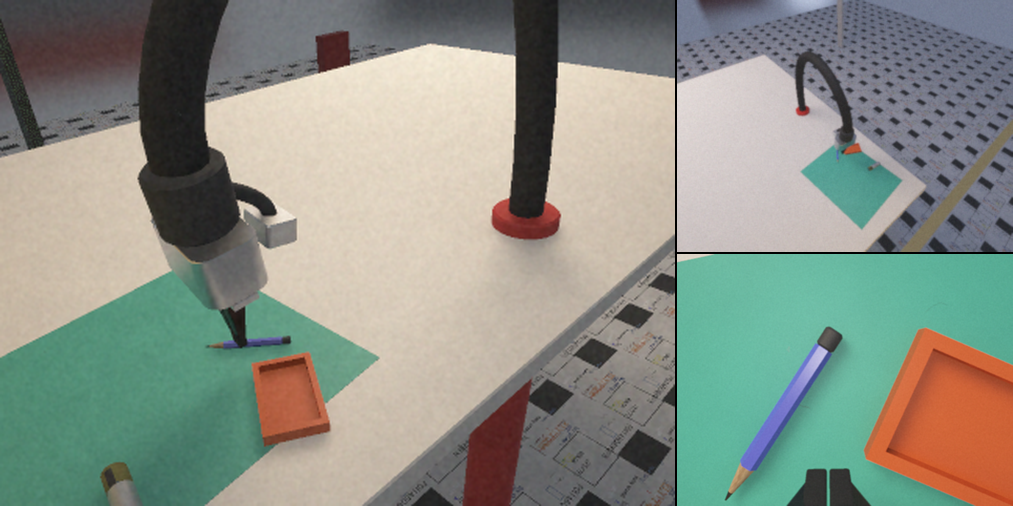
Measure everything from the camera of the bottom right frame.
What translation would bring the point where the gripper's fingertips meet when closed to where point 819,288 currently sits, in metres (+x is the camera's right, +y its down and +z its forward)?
(-0.005, -0.074, 0.022)

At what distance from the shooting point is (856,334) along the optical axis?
0.129m

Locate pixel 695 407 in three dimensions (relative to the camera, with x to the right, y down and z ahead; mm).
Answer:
(-67, 12, 131)

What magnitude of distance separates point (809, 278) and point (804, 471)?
3.35 inches

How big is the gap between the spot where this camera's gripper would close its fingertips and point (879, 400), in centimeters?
4.3

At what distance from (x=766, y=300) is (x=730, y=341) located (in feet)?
0.079

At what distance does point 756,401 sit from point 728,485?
4.1cm

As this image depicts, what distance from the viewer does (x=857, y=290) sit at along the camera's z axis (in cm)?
12.7

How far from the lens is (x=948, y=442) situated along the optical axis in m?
0.131

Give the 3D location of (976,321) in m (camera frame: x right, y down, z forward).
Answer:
(0.056, -0.025, 0.130)

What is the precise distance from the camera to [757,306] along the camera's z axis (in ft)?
0.417

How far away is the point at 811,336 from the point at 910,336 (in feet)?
0.140

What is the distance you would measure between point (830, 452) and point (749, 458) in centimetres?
3.5

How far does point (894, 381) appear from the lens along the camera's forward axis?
0.131m

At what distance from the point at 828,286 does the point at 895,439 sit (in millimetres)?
72

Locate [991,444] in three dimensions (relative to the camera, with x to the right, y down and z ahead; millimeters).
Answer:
(63, 28, 132)

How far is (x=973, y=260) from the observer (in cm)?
12.7

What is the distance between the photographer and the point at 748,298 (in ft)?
0.416

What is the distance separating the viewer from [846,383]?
131mm

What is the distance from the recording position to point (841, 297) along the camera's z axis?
12.7 cm
